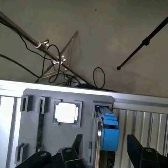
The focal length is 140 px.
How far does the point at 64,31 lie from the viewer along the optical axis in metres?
1.195

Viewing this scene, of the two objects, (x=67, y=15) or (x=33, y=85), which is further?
(x=67, y=15)

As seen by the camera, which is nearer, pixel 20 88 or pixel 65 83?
pixel 20 88

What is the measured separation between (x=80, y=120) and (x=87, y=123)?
17mm

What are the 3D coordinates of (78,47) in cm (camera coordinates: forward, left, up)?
(118.0, 4.7, 30.8)

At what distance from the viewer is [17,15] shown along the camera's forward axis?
1.226 meters

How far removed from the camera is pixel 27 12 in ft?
4.014

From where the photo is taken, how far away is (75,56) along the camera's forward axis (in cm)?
117.6

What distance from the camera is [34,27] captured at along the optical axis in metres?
1.212

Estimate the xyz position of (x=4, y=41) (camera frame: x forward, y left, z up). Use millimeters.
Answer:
(1218, 677, 361)

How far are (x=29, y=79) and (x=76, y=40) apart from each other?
19.94 inches

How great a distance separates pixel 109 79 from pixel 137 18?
1.947ft

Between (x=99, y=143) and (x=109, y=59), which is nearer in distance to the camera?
(x=99, y=143)

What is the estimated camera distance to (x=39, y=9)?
1.219 meters

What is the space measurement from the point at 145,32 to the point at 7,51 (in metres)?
1.193

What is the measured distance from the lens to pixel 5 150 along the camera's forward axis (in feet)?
1.074

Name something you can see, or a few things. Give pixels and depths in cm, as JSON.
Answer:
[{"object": "plain beige wall", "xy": [129, 31], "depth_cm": 116.6}]

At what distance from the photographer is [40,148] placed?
1.006 feet
